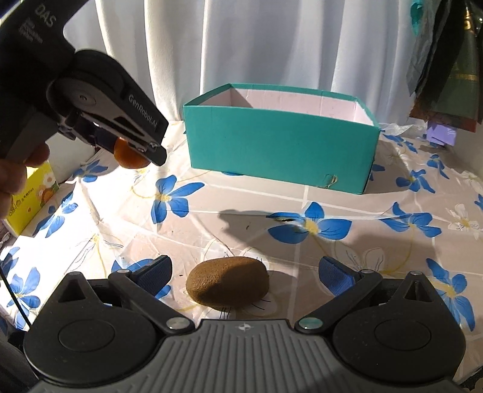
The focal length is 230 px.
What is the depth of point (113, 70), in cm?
7.7
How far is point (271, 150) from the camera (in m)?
0.309
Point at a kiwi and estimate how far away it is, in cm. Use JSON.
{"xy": [227, 282], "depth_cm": 16.1}
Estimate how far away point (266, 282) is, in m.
0.179
